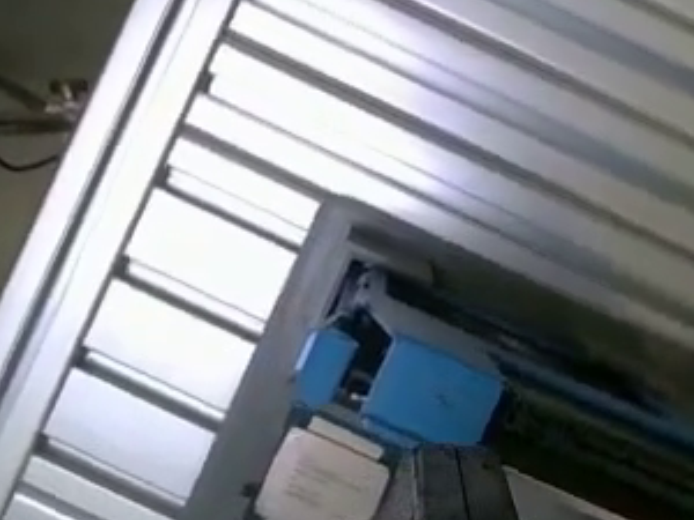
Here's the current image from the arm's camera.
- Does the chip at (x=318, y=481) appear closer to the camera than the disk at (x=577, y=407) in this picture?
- nope
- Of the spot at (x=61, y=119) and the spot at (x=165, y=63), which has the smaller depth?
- the spot at (x=165, y=63)
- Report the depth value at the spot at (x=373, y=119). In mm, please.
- about 348 mm
